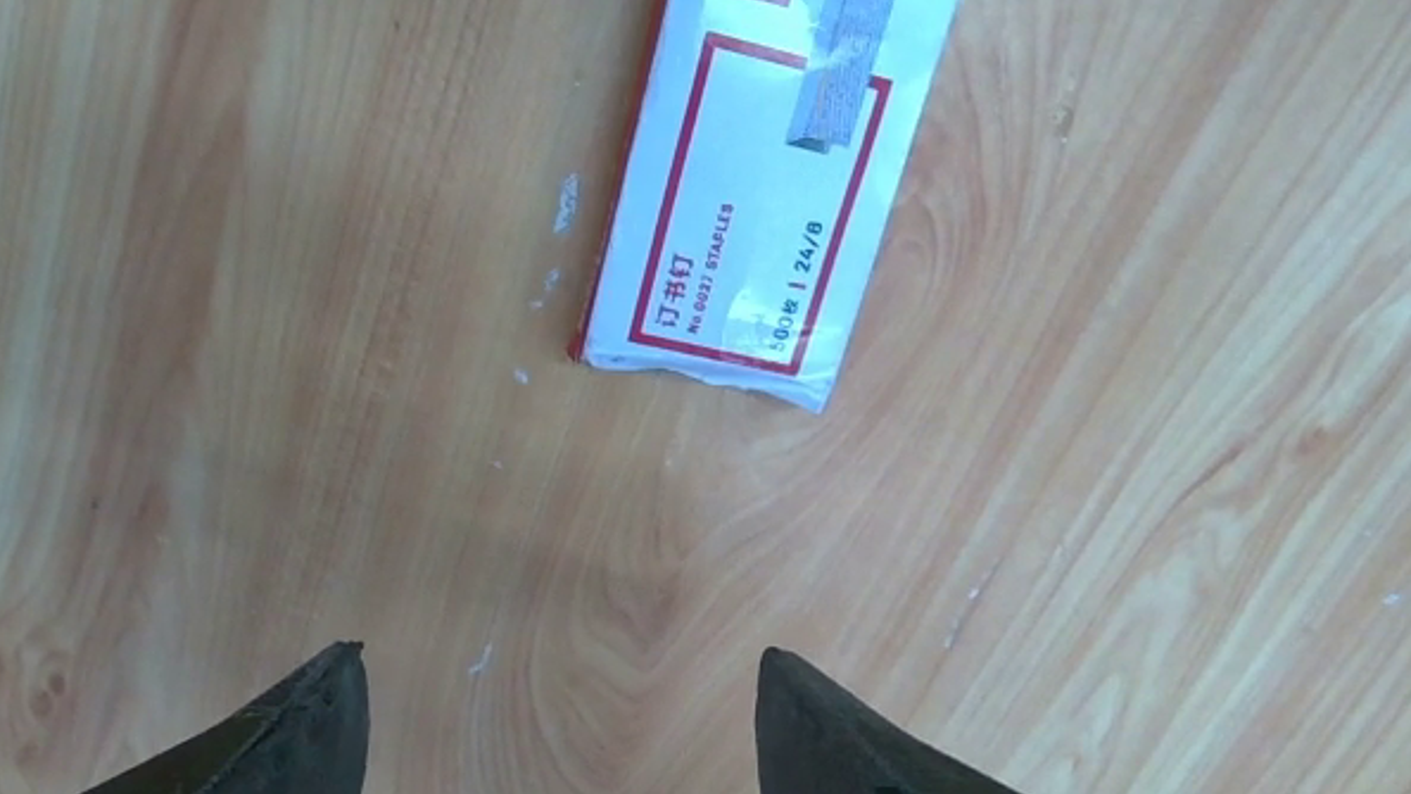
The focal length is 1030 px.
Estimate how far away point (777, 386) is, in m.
0.16
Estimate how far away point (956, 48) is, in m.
0.15
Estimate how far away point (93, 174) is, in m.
0.15
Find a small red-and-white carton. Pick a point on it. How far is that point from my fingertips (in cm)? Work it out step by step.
Where the fingertips would meet: at (559, 667), depth ≈ 14.9 cm
Small red-and-white carton: at (799, 48), depth ≈ 13.6 cm
Ahead = object depth − fingertip depth = 13.6 − 14.9 = -1.3 cm
Right of the fingertips ≈ 3.2 cm
Down from the fingertips ≈ -8.4 cm
Total distance = √(ahead² + right² + down²) = √((-1.3)² + 3.2² + (-8.4)²) = 9.1 cm
